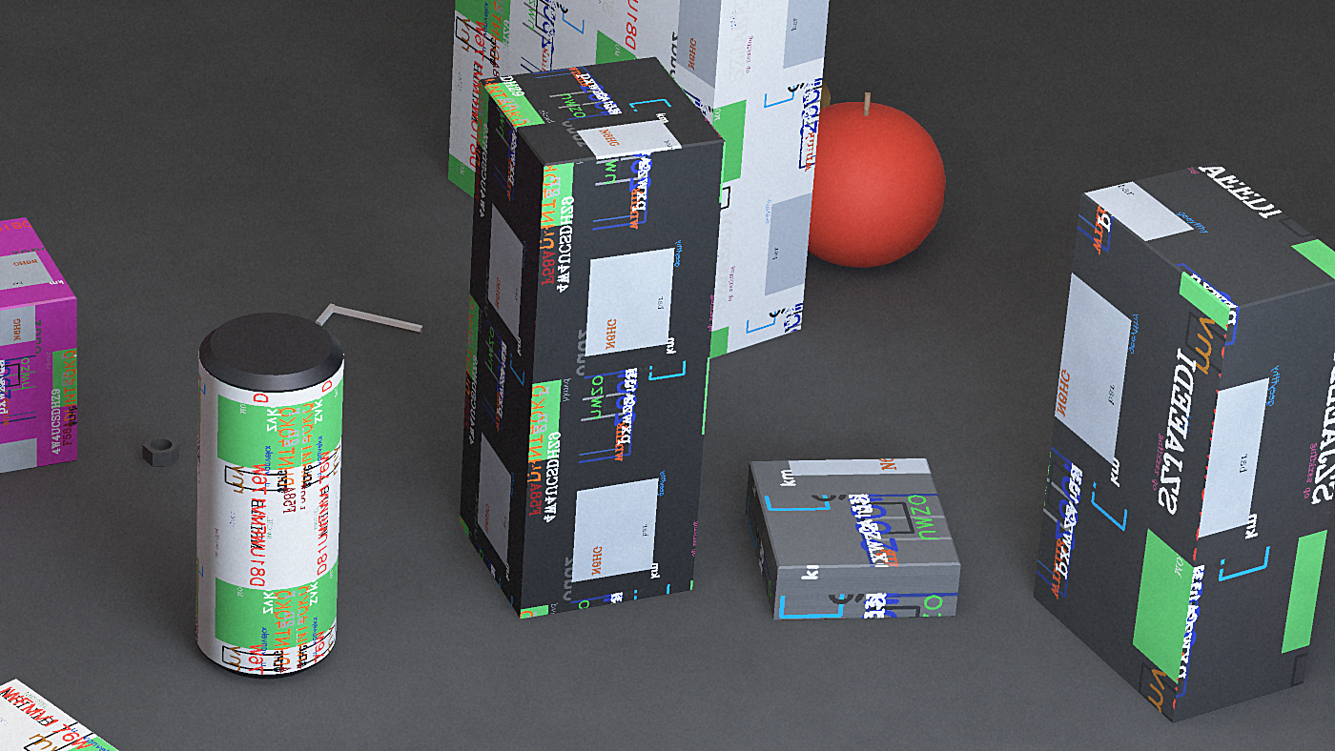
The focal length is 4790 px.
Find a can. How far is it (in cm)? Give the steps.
Pixel: (268, 494)
Edges: (267, 678), (271, 313)
Span in pixels = √((271 - 267)² + (678 - 313)²) = 365 px
True span ≈ 14.0 cm
Depth = focal length · true span / span in pixels = 4790 · 14.0 / 365 = 183.7 cm
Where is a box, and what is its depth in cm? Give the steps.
Pixel: (589, 334)
Edges: (580, 608), (604, 63)
Span in pixels = √((604 - 580)² + (608 - 63)²) = 546 px
True span ≈ 21.3 cm
Depth = focal length · true span / span in pixels = 4790 · 21.3 / 546 = 186.9 cm
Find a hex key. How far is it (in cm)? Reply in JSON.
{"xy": [368, 318], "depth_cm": 203.5}
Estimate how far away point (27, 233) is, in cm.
192.9
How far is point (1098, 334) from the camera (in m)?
1.80
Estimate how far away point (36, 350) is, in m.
1.89
